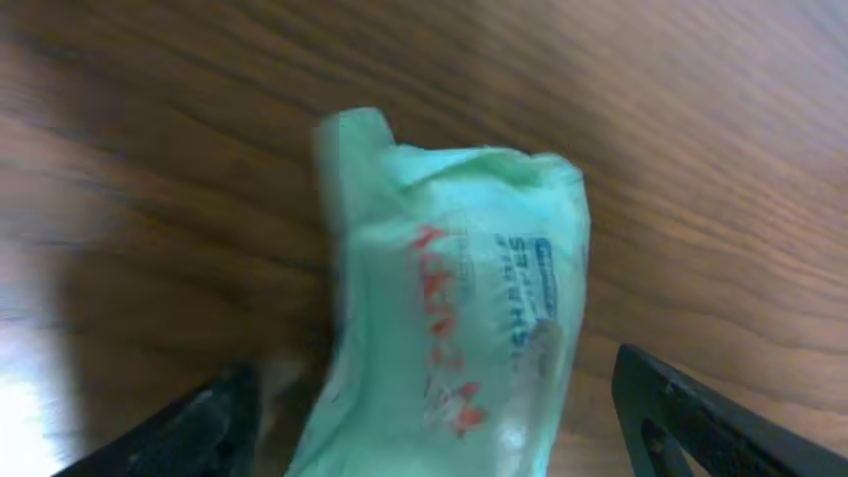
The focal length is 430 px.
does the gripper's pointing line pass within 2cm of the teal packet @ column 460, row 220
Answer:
No
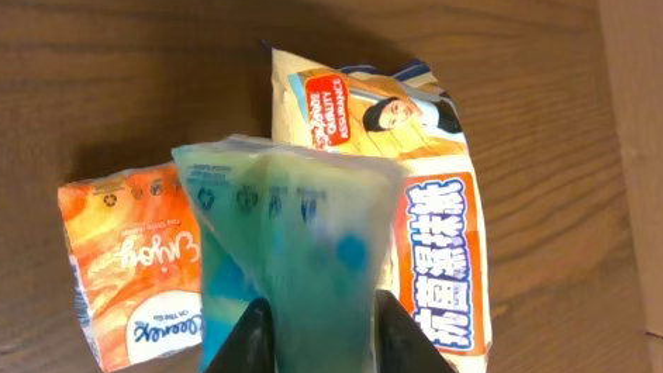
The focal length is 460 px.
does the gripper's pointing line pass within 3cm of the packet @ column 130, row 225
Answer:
No
